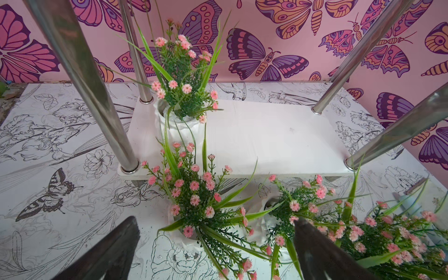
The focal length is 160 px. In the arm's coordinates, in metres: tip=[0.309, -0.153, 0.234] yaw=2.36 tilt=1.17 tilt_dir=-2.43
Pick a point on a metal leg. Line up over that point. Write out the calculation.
Metal leg: pixel (53, 14)
Going straight down, the gripper lands at: (193, 258)
Gap right in the image ≈ -0.121 m
Gap up in the image ≈ 0.107 m
Image right, in the arm's axes = (cos(yaw), sin(yaw)) = (cos(2.36), sin(2.36)) = (-0.710, 0.704)
Image up, in the arm's axes = (-sin(yaw), cos(yaw)) = (-0.704, -0.710)
Move = gap right × image right + gap up × image up = -0.121 × (-0.710, 0.704) + 0.107 × (-0.704, -0.710) = (0.011, -0.161) m
Goal = tip + move = (0.309, -0.153) + (0.011, -0.161) = (0.320, -0.314) m
Length of the move = √(0.011² + (-0.161)²) = 0.161 m
Lined up to begin with (within 0.02 m)? 0.161 ≥ 0.02, so no
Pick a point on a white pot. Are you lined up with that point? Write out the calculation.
White pot: pixel (185, 132)
Going straight down, the gripper lands at: (193, 258)
Gap right in the image ≈ -0.033 m
Gap up in the image ≈ 0.139 m
Image right, in the arm's axes = (cos(yaw), sin(yaw)) = (cos(2.36), sin(2.36)) = (-0.710, 0.704)
Image up, in the arm's axes = (-sin(yaw), cos(yaw)) = (-0.704, -0.710)
Move = gap right × image right + gap up × image up = -0.033 × (-0.710, 0.704) + 0.139 × (-0.704, -0.710) = (-0.074, -0.122) m
Goal = tip + move = (0.309, -0.153) + (-0.074, -0.122) = (0.235, -0.275) m
Length of the move = √((-0.074)² + (-0.122)²) = 0.143 m
Lined up (within 0.02 m)? 0.143 ≥ 0.02, so no
